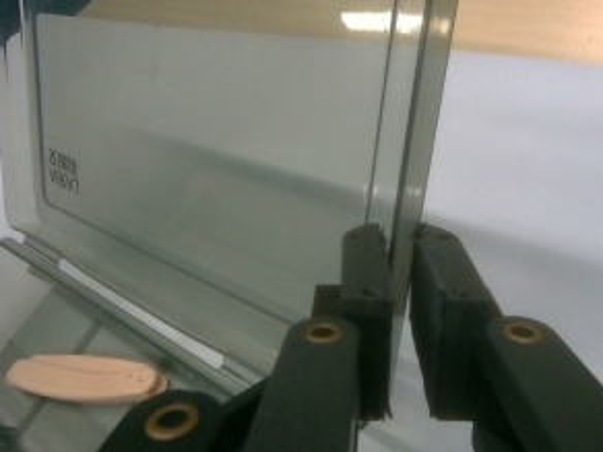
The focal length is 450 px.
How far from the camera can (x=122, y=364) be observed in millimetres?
187

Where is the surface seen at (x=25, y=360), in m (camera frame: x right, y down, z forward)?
(-0.120, 0.059, 0.211)

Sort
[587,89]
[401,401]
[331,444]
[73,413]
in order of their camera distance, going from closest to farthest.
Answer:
[331,444]
[401,401]
[587,89]
[73,413]

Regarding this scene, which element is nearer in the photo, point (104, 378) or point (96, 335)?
point (104, 378)

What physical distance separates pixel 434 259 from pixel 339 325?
0.086 feet

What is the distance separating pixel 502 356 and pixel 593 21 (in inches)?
8.97

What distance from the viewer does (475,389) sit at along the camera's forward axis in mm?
72

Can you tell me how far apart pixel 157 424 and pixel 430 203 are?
0.460 ft

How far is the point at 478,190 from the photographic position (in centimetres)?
16.9

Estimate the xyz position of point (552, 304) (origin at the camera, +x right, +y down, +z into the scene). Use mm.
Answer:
(81, 25, 136)

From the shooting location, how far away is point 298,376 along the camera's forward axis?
60 millimetres

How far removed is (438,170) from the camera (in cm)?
18.1

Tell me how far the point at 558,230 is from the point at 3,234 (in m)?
0.303

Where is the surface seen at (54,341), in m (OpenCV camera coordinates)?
(-0.114, 0.054, 0.222)

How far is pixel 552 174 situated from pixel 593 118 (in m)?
0.030

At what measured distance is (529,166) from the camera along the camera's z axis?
165 mm

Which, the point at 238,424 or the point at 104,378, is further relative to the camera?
the point at 104,378

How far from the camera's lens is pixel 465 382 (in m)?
0.074

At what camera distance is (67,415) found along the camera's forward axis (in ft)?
0.642

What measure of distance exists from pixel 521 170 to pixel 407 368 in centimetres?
8.8

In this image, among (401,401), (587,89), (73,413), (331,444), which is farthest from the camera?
(73,413)

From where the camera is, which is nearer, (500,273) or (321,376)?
(321,376)

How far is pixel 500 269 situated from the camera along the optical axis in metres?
0.149
